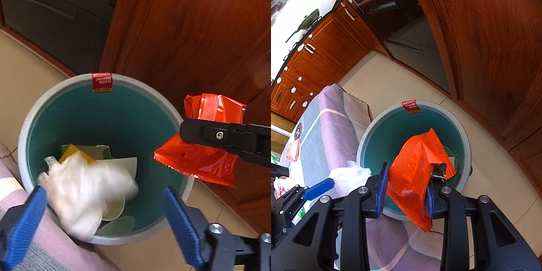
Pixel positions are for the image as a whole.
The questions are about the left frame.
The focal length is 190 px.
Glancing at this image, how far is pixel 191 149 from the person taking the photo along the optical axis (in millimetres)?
156

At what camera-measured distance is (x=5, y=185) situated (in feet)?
0.431

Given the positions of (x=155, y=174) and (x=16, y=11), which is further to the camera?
(x=16, y=11)

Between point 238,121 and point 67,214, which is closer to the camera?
point 238,121

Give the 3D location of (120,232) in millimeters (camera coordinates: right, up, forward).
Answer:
(-15, -118, 216)

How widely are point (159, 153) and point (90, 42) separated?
0.476 metres

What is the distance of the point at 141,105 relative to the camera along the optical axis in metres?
0.314

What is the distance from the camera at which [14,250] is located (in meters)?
0.054

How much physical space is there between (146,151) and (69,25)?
1.458 feet

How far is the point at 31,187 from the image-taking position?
0.582 ft

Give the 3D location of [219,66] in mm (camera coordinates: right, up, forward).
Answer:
(182, 143, 363)

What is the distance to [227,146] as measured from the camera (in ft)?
0.390

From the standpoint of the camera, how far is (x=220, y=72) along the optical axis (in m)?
0.372

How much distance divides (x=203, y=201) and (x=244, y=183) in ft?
0.744

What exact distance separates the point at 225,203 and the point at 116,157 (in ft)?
1.770

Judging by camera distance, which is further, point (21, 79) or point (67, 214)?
point (21, 79)

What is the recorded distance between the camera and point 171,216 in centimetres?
9.8
